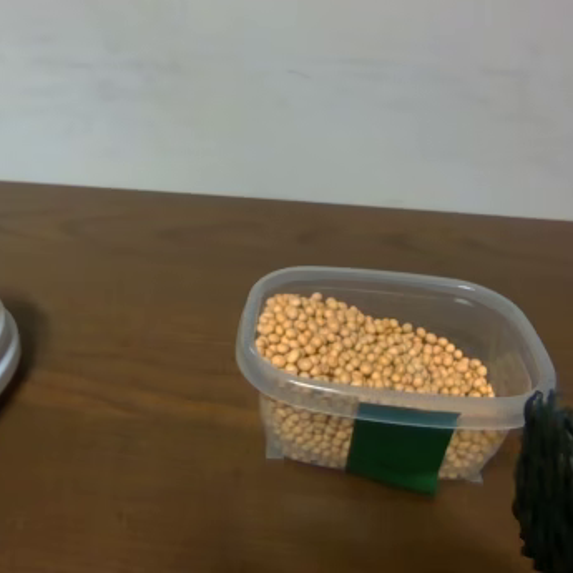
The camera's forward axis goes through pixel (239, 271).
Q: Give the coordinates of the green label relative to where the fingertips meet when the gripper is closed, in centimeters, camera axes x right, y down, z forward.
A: (7.8, 5.4, 17.0)
